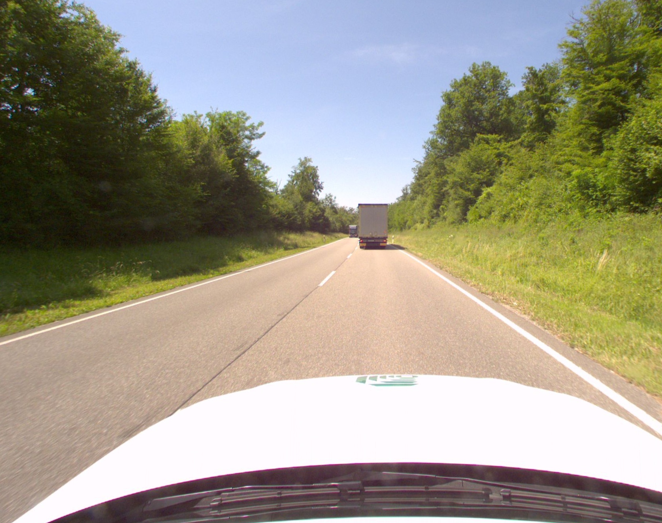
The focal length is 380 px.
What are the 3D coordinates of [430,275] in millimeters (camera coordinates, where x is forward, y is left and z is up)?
(13237, -3565, -474)

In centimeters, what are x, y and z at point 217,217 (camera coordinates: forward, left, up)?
(3172, 868, 356)

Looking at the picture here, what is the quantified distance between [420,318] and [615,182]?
13.8 metres

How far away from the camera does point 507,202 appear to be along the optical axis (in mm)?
27429

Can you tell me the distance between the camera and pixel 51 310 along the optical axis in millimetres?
9228

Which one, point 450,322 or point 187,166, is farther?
point 187,166

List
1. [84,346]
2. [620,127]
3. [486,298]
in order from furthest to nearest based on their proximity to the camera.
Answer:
[620,127] > [486,298] > [84,346]

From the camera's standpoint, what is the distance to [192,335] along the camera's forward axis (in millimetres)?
6230

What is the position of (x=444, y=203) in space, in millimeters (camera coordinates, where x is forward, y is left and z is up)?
(58076, -18187, 8992)

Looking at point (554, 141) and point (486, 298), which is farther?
point (554, 141)

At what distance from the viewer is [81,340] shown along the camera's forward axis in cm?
638

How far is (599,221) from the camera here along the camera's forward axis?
50.1 feet

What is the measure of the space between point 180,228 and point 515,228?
21010mm

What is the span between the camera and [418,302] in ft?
26.5

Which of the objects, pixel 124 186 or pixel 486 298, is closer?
pixel 486 298

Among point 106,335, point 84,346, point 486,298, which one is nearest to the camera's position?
point 84,346

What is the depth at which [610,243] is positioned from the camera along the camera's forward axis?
11.4 meters

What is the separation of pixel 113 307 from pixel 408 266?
11387mm

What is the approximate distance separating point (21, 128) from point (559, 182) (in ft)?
85.5

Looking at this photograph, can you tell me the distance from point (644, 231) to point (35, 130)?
783 inches

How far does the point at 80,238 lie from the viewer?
60.7 feet

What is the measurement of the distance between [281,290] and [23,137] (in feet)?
37.5

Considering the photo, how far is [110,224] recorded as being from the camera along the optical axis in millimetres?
18175
